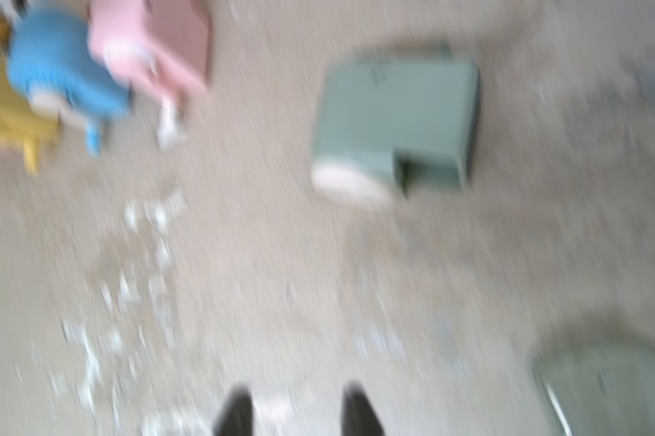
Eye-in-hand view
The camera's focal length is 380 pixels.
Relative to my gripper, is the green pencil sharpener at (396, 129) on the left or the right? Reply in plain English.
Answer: Relative to the end effector, the green pencil sharpener at (396, 129) falls on the right.
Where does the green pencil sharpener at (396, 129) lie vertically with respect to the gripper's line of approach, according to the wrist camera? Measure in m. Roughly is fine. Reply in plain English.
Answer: The TCP, moving up or down in the tool frame to center on the green pencil sharpener at (396, 129), needs to go 0.03m up.
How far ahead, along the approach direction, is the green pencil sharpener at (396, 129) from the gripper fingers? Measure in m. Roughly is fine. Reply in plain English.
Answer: For the fingertips to be even with the green pencil sharpener at (396, 129), the arm must advance 0.12m.
